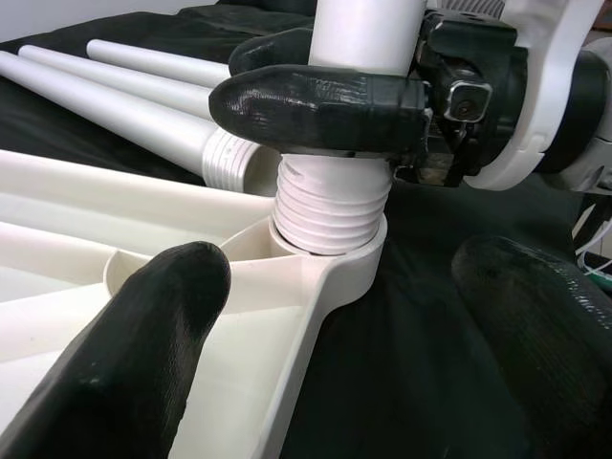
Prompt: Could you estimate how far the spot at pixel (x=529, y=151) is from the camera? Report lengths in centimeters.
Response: around 12.4 cm

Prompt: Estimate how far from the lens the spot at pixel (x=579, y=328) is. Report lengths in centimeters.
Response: around 6.2 cm

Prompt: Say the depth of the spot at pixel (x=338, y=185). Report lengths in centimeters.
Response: around 14.7 cm

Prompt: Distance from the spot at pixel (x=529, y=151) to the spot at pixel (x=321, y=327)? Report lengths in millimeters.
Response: around 110 mm

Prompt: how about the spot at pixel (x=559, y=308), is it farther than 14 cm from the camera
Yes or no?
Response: no

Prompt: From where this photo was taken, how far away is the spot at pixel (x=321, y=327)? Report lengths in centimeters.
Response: around 17.9 cm

